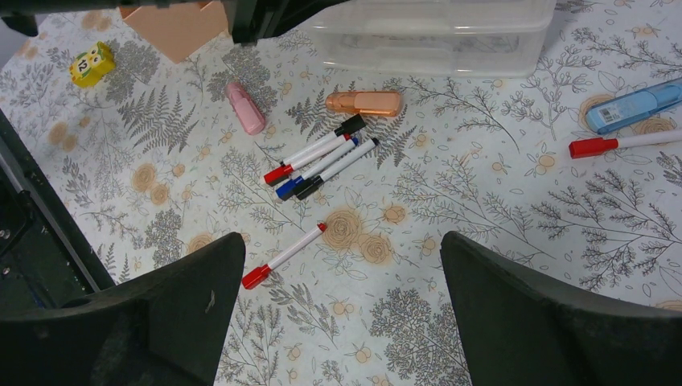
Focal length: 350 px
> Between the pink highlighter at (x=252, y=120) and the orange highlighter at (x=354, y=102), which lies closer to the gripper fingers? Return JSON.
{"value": "orange highlighter"}
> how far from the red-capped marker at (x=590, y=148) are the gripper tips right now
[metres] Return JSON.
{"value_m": 0.267}
